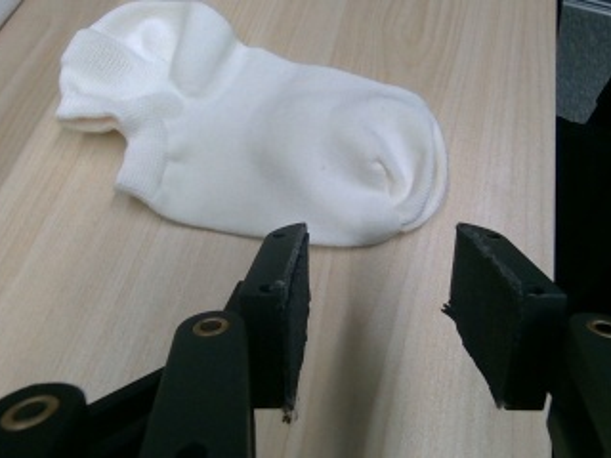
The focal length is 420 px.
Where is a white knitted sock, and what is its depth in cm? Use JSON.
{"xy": [273, 142], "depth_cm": 16.7}
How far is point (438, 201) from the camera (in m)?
0.164
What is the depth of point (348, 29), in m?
0.197
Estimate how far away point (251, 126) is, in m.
0.171
